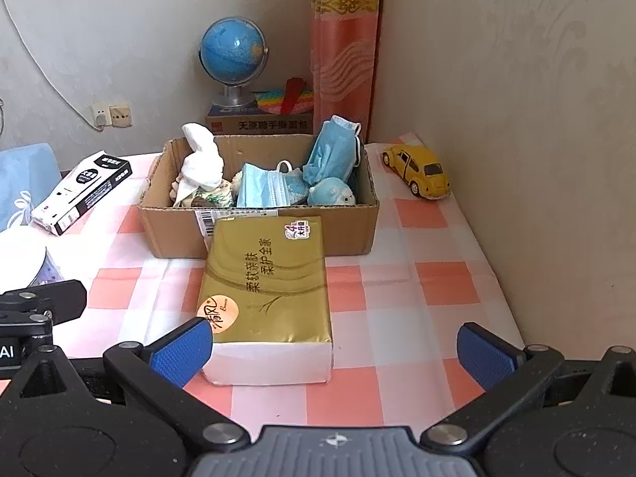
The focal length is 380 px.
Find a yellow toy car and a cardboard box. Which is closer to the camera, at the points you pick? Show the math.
Yellow toy car: at (418, 171), depth ≈ 45.9 cm
Cardboard box: at (349, 232), depth ≈ 35.8 cm
Depths: 35.8 < 45.9
Closer to the camera: cardboard box
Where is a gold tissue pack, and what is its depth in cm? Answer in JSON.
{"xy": [265, 284], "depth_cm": 26.8}
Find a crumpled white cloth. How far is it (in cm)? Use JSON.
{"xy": [201, 166], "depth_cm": 36.9}
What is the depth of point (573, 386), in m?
0.077
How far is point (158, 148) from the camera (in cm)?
133.7
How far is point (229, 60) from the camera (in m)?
0.990
